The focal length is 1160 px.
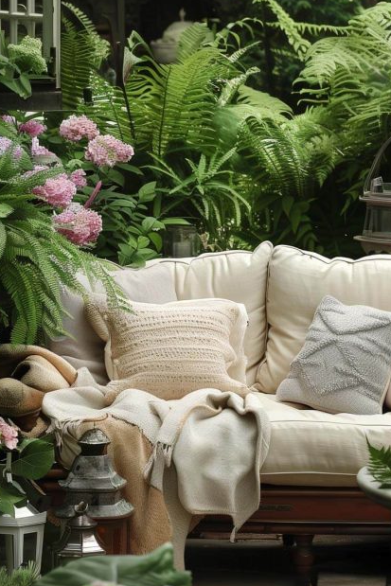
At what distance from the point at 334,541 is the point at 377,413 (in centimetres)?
57

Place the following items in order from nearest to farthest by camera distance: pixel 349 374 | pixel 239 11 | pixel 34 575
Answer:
pixel 34 575, pixel 349 374, pixel 239 11

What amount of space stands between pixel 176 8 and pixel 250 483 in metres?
5.67

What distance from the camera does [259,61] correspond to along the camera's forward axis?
26.6 feet

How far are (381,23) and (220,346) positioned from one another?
235 cm

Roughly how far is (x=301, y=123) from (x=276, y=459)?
88.1 inches

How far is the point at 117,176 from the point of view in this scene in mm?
4518

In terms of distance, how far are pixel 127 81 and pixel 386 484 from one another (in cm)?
292

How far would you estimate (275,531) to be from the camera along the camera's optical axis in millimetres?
3426

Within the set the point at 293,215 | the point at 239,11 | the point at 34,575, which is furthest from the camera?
the point at 239,11

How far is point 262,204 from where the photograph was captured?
510cm

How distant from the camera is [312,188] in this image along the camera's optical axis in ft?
16.5

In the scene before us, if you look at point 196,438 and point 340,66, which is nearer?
point 196,438

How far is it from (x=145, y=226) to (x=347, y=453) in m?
1.38

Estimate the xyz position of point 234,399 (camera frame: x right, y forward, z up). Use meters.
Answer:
(0.11, 3.44, -0.31)

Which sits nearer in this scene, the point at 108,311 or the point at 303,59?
the point at 108,311

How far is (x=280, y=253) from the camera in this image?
4.03m

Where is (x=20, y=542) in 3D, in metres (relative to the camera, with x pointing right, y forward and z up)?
(-0.47, 3.15, -0.67)

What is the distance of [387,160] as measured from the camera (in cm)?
490

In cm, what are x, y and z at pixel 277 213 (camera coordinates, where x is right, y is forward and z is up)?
(36, 509, 35)

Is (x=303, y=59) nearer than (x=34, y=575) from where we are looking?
No

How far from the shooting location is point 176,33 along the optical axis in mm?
7279

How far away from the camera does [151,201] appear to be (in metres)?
4.69
